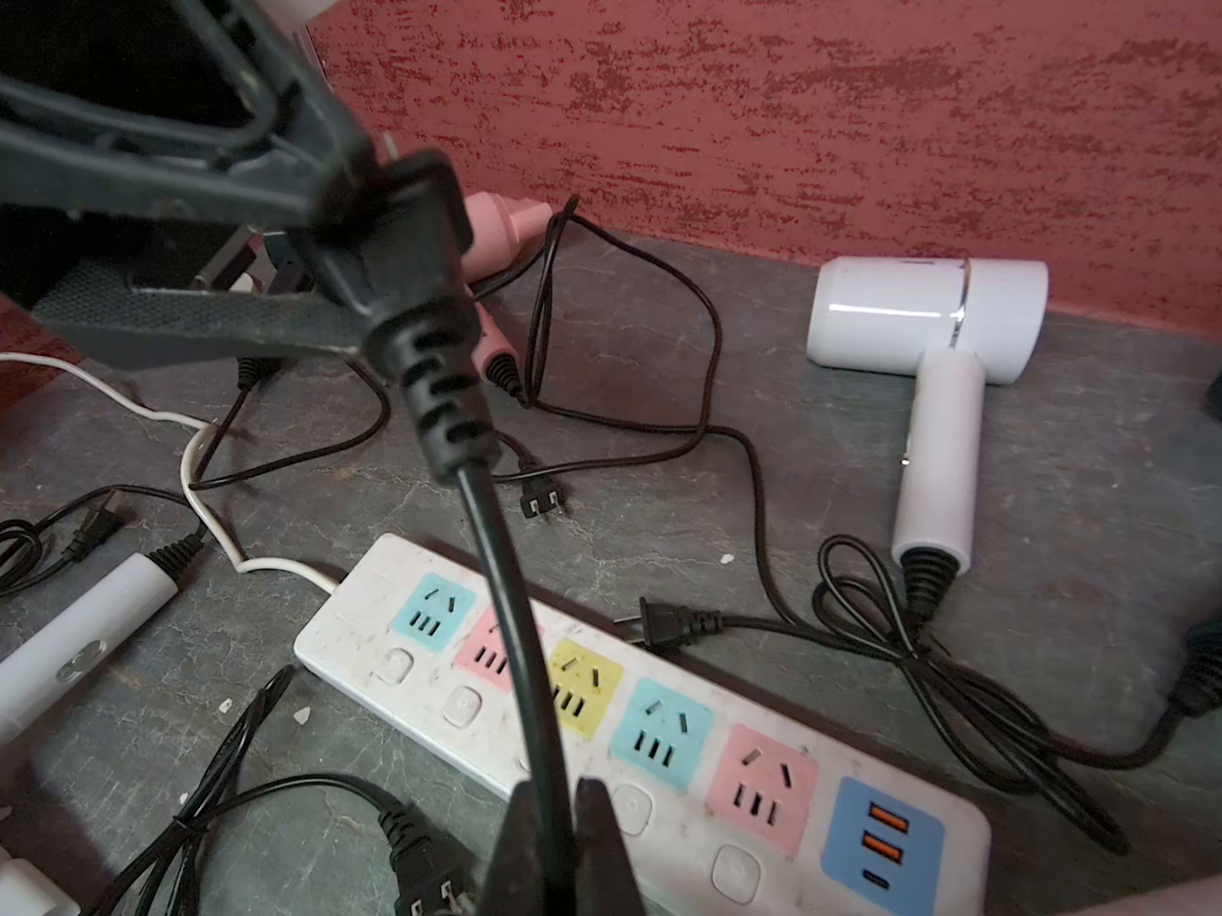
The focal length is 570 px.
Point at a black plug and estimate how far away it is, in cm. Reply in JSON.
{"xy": [431, 862], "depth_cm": 23.4}
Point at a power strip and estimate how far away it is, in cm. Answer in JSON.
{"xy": [819, 859], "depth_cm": 20.1}
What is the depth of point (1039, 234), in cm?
39.1
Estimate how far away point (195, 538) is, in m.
0.38
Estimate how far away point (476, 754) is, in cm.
24.3
